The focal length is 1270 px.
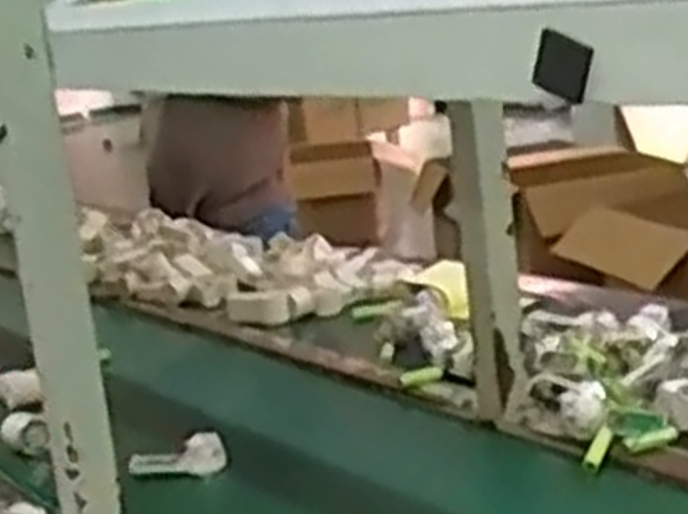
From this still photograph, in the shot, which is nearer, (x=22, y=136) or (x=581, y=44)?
(x=581, y=44)

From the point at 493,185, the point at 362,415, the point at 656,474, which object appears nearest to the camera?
the point at 656,474

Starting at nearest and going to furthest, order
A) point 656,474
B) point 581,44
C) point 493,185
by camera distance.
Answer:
1. point 581,44
2. point 656,474
3. point 493,185

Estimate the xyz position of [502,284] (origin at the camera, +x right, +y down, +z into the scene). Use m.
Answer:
(0.156, 0.027, 1.246)

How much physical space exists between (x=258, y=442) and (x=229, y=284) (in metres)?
0.765

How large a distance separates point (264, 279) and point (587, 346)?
805 mm

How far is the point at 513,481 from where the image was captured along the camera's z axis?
122.6 cm

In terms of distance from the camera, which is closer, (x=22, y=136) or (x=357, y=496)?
(x=22, y=136)

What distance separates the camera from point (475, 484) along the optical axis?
1.266 meters

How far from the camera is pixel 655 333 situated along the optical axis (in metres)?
1.317

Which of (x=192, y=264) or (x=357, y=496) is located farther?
(x=192, y=264)

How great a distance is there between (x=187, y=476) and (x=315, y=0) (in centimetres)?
70.9

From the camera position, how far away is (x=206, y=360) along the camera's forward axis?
183.3 cm

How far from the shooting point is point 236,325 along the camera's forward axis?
1840 mm

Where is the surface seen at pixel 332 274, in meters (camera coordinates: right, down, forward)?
(-0.017, 0.026, 1.894)

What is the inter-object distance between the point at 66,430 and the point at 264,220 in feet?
5.771

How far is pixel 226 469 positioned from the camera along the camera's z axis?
125.6cm

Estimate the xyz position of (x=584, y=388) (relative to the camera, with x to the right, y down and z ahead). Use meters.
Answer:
(0.233, 0.128, 1.224)

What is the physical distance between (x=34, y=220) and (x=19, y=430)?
18.08 inches

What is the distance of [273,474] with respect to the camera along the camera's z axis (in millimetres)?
1229

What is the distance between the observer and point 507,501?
1215 mm

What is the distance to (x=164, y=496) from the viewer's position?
49.78 inches

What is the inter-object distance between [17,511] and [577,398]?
522mm
